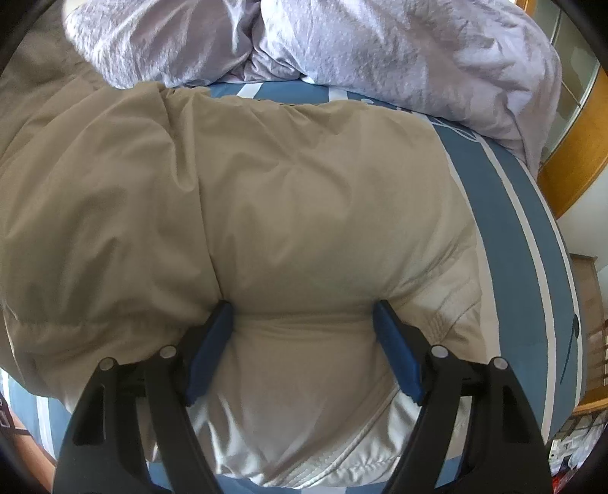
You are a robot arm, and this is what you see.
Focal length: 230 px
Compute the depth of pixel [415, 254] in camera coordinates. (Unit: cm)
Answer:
Somewhere near 11.1 cm.
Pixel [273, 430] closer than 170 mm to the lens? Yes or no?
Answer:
yes
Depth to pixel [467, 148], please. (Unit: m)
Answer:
Around 0.256 m.
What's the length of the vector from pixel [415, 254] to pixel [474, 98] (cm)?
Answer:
34.5 cm
